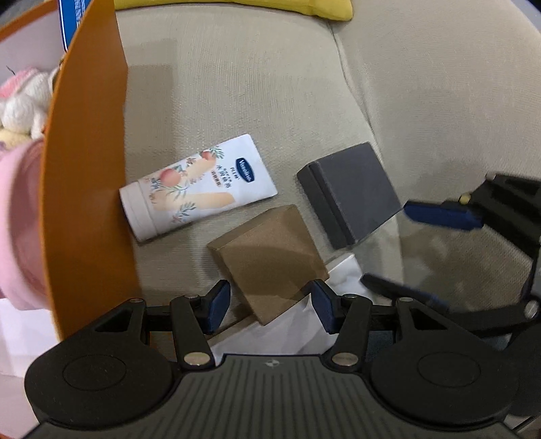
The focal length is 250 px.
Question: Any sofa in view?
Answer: yep

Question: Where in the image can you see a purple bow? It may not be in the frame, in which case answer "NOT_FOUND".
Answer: NOT_FOUND

